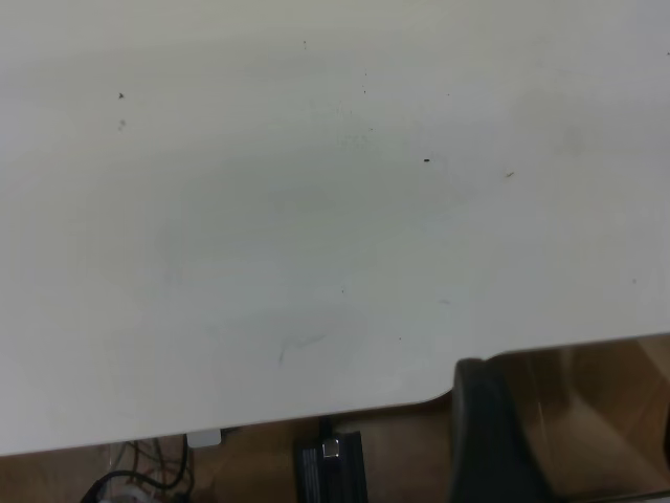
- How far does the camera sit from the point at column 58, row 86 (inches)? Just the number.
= 17.4
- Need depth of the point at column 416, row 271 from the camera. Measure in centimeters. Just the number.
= 42.0
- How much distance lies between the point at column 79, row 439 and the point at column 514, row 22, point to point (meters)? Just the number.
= 0.406
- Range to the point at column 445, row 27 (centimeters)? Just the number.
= 46.6
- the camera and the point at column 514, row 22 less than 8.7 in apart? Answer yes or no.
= No.
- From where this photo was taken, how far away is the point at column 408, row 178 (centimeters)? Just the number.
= 43.6
